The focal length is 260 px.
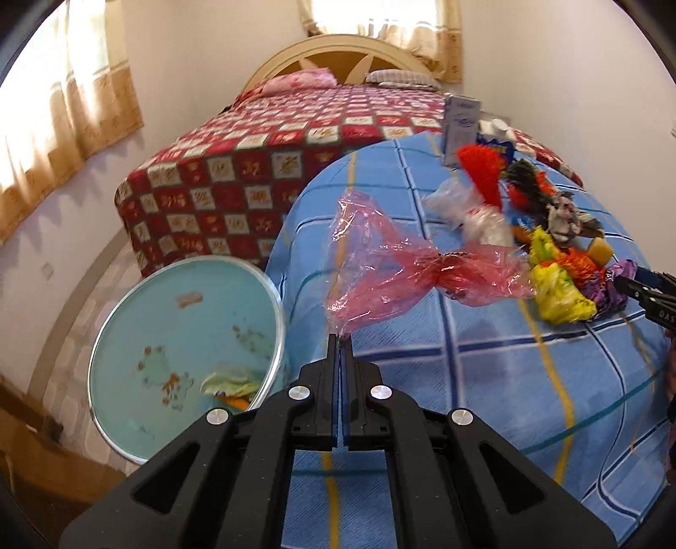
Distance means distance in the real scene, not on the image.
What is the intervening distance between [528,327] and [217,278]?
30.7cm

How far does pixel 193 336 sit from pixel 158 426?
5.36 inches

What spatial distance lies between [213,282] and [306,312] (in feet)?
0.462

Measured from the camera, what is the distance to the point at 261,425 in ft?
0.197

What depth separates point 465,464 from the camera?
4.5cm

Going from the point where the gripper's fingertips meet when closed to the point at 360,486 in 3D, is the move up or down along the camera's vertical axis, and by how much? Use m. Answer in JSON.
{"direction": "down", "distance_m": 0.094}

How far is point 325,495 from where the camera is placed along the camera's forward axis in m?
0.125

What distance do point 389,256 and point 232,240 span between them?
32.65 inches

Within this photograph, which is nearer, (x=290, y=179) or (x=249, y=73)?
(x=290, y=179)

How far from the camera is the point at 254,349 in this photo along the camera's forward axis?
1.179ft

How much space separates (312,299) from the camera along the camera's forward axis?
0.666 feet

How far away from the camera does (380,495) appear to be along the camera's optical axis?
0.115 m

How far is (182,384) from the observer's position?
31.0 cm

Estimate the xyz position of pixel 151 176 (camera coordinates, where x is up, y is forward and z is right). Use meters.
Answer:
(0.336, 0.653, -0.623)

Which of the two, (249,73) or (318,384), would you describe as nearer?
(318,384)

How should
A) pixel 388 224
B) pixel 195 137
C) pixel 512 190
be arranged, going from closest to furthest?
pixel 388 224, pixel 512 190, pixel 195 137

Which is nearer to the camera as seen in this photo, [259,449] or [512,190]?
[259,449]

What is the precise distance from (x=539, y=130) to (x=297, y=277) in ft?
7.856

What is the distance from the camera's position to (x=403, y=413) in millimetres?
65

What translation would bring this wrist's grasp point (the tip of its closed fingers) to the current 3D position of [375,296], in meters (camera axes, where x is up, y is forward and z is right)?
(0.027, -0.016, 0.017)

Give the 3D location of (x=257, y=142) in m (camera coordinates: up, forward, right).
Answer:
(0.363, 0.609, -0.218)

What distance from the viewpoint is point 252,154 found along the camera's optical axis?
0.620 m

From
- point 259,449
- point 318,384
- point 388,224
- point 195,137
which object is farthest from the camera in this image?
point 195,137

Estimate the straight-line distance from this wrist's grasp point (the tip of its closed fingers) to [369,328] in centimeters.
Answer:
4.5

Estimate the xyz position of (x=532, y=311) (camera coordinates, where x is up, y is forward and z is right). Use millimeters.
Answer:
(-28, 173, 164)

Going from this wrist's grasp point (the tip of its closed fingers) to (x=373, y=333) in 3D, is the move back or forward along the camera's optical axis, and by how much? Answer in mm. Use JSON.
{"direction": "forward", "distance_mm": 37}

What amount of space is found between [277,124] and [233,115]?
2.218ft
